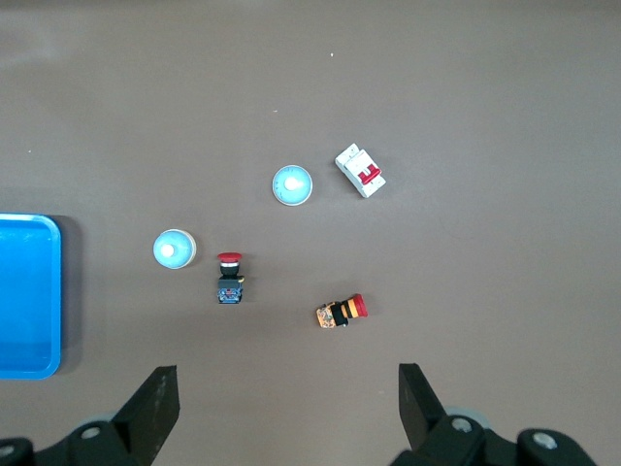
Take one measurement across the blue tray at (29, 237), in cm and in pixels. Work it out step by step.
Actual span ≈ 26.0 cm
Edge pixels: (30, 215), (30, 379)
Apparent span = 379 - 215 = 164 px
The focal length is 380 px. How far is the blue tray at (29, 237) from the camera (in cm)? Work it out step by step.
Distance = focal length * actual span / apparent span = 380 * 26.0 / 164 = 60.2 cm
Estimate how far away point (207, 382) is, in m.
0.625
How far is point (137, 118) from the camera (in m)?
0.605
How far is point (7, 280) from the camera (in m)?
0.613
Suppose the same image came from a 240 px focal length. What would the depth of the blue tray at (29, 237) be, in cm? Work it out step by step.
Distance = focal length * actual span / apparent span = 240 * 26.0 / 164 = 38.0 cm
